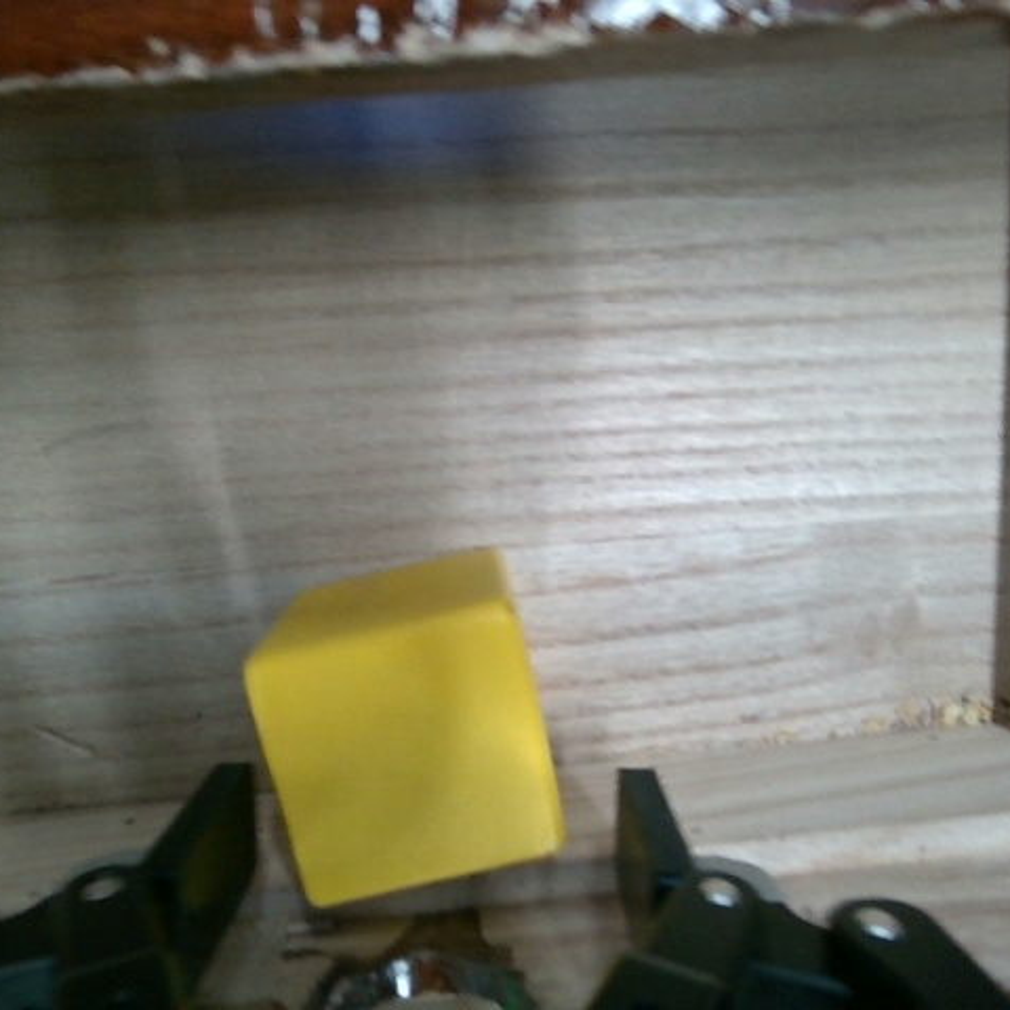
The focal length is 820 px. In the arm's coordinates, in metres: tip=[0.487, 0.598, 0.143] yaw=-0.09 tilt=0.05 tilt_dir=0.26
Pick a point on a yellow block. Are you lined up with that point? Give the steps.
Yellow block: pixel (390, 682)
Going straight down, the gripper lands at: (442, 804)
Error right in the image ≈ -0.008 m
Error up in the image ≈ 0.031 m
Image right, in the arm's axes = (cos(yaw), sin(yaw)) = (cos(-0.09), sin(-0.09)) = (0.996, -0.090)
Image up, in the arm's axes = (-sin(yaw), cos(yaw)) = (0.090, 0.996)
Move = error right × image right + error up × image up = -0.008 × (0.996, -0.090) + 0.031 × (0.090, 0.996) = (-0.005, 0.032) m
New position = tip + move = (0.487, 0.598) + (-0.005, 0.032) = (0.482, 0.630) m
Length of the move = √((-0.005)² + 0.032²) = 0.032 m
Lined up (within 0.02 m)? 0.032 ≥ 0.02, so no
